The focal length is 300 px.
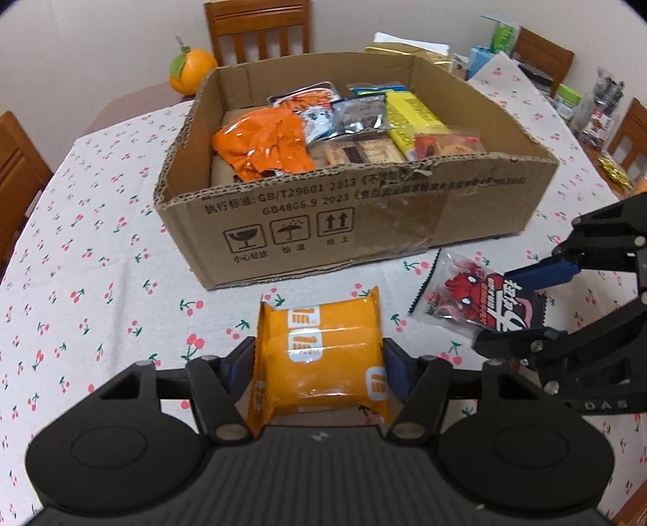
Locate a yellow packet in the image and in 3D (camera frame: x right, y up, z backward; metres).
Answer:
[412, 115], at (0.088, 0.150, -0.252)

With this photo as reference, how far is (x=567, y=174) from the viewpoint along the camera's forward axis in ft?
0.894

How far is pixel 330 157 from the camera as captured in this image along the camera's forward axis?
20.7 centimetres

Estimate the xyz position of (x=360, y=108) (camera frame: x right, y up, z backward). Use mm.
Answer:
(35, 142, -234)

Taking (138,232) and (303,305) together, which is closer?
(303,305)

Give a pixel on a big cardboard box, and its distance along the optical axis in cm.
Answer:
[364, 226], 16.4 cm

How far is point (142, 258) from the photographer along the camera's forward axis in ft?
0.660

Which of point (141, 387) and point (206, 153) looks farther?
point (206, 153)

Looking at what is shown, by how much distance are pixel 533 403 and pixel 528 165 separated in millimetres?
150

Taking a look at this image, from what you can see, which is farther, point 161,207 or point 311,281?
point 311,281

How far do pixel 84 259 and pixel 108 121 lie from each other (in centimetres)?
33.9

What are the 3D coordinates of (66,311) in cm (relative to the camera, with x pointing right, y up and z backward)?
(-20.1, -3.2, -17.4)

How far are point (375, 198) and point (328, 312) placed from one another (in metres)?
0.061

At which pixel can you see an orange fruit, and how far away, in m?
(192,70), 0.342 m

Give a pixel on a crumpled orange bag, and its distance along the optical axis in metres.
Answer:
(263, 141), 0.202 metres

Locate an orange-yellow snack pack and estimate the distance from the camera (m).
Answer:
(323, 356), 0.130 m

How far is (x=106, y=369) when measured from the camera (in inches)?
5.97

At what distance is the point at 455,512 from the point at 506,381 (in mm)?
55

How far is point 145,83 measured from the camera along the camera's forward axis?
0.895 metres

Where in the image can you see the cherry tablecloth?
(101, 251)

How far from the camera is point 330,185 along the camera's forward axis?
13.5cm

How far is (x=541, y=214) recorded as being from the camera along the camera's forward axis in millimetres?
227

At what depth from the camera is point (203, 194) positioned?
0.124 meters
